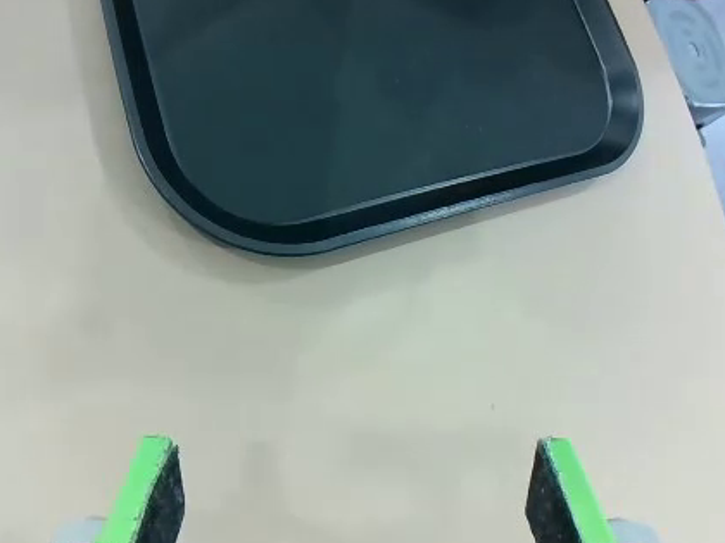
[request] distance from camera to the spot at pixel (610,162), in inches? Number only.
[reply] 11.7
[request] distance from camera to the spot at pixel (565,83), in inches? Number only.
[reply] 12.1
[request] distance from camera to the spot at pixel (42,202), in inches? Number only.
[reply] 8.4
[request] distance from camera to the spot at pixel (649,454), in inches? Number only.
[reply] 11.6
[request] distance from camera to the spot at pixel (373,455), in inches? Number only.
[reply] 9.6
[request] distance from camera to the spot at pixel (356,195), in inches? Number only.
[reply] 10.0
